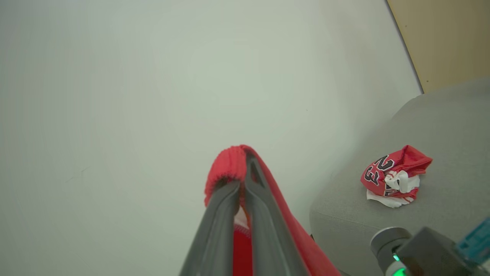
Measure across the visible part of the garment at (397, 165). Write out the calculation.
Actual size ≈ 16.7 cm
Edges: (382, 202), (406, 145)
Size in the image = sqrt((406 - 382)^2 + (202 - 145)^2) = 62 px
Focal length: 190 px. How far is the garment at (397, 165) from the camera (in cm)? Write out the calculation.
Distance from the camera = focal length * actual size / size in the image = 190 * 16.7 / 62 = 51.2 cm
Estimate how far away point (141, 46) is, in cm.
73.5
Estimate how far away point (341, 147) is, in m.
1.149
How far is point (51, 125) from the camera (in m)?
0.609
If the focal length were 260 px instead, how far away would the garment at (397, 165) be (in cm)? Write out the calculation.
Distance from the camera = focal length * actual size / size in the image = 260 * 16.7 / 62 = 70.0 cm
